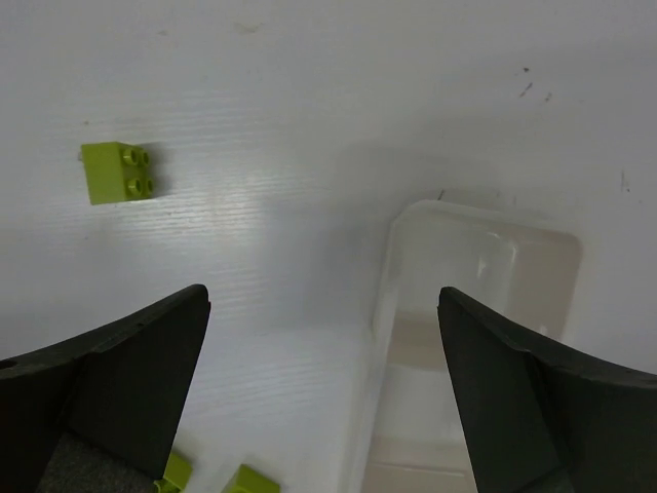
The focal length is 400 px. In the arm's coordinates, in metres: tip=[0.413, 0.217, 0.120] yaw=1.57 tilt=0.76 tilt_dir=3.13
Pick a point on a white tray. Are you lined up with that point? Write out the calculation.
White tray: pixel (518, 266)
Where the gripper would land if lowered straight down: (328, 255)
Gap right in the image ~ 0.121 m
Gap up in the image ~ -0.008 m
Image right, in the arm's axes = (cos(yaw), sin(yaw)) = (cos(1.57), sin(1.57)) = (0.001, 1.000)
Image up, in the arm's axes = (-sin(yaw), cos(yaw)) = (-1.000, 0.001)
Move = gap right * image right + gap up * image up = 0.121 * (0.001, 1.000) + (-0.008) * (-1.000, 0.001) = (0.008, 0.121) m
New position = tip + move = (0.413, 0.217) + (0.008, 0.121) = (0.421, 0.338) m
Distance to move = sqrt(0.008**2 + 0.121**2) = 0.121 m
Lined up (within 0.02 m)? 0.121 >= 0.02, so no
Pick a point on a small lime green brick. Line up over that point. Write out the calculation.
Small lime green brick: pixel (179, 469)
Where the gripper would land if lowered straight down: (328, 255)
Gap right in the image ~ -0.098 m
Gap up in the image ~ -0.139 m
Image right, in the arm's axes = (cos(yaw), sin(yaw)) = (cos(1.57), sin(1.57)) = (0.001, 1.000)
Image up, in the arm's axes = (-sin(yaw), cos(yaw)) = (-1.000, 0.001)
Move = gap right * image right + gap up * image up = -0.098 * (0.001, 1.000) + (-0.139) * (-1.000, 0.001) = (0.139, -0.098) m
New position = tip + move = (0.413, 0.217) + (0.139, -0.098) = (0.552, 0.119) m
Distance to move = sqrt(0.139**2 + (-0.098)**2) = 0.170 m
Lined up before the move (within 0.02 m)? 0.170 >= 0.02, so no
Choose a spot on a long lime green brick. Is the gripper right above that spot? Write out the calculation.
Long lime green brick: pixel (117, 174)
Where the gripper would land if lowered straight down: (328, 255)
Gap right in the image ~ -0.110 m
Gap up in the image ~ 0.048 m
Image right, in the arm's axes = (cos(yaw), sin(yaw)) = (cos(1.57), sin(1.57)) = (0.001, 1.000)
Image up, in the arm's axes = (-sin(yaw), cos(yaw)) = (-1.000, 0.001)
Move = gap right * image right + gap up * image up = -0.110 * (0.001, 1.000) + 0.048 * (-1.000, 0.001) = (-0.048, -0.110) m
New position = tip + move = (0.413, 0.217) + (-0.048, -0.110) = (0.365, 0.107) m
Distance to move = sqrt((-0.048)**2 + (-0.110)**2) = 0.120 m
Lined up (within 0.02 m)? 0.120 >= 0.02, so no
